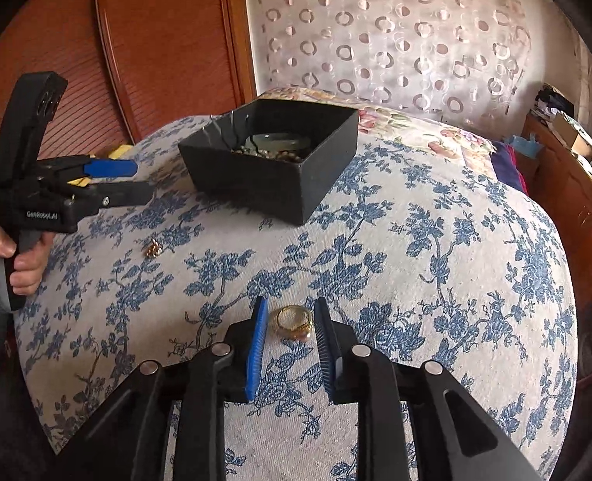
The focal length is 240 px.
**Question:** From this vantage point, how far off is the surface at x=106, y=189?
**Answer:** 121 mm

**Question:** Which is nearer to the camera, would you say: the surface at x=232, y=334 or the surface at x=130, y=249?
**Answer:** the surface at x=232, y=334

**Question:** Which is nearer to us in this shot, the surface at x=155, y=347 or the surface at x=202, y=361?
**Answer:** the surface at x=202, y=361

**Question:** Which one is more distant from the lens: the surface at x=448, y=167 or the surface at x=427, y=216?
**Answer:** the surface at x=448, y=167

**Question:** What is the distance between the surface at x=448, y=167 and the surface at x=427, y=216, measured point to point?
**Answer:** 107 mm

